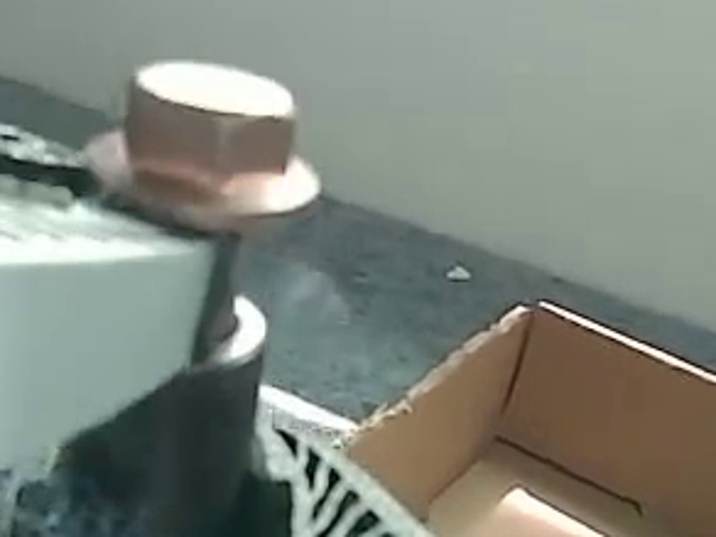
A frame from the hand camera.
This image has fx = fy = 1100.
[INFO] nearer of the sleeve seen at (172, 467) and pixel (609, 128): the sleeve seen at (172, 467)
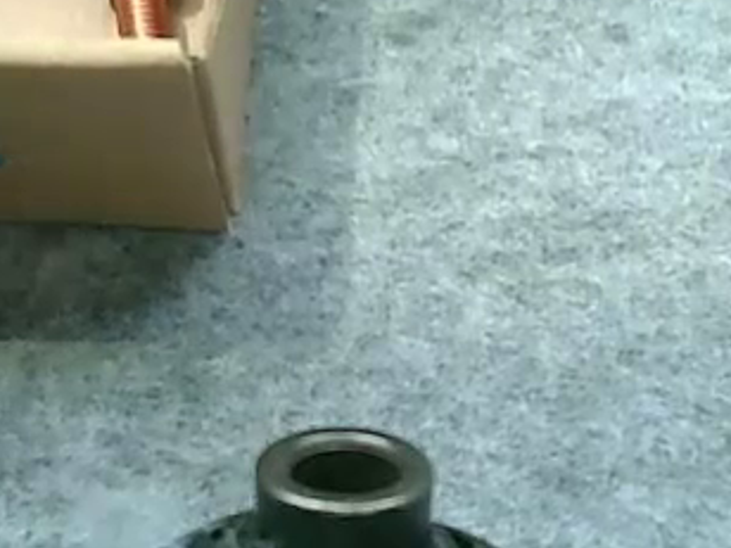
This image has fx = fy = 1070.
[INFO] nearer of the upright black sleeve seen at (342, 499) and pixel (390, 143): the upright black sleeve seen at (342, 499)
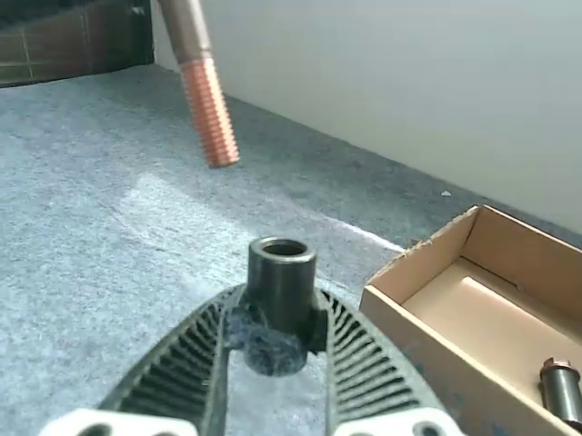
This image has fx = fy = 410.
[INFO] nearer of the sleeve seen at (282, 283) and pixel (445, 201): the sleeve seen at (282, 283)
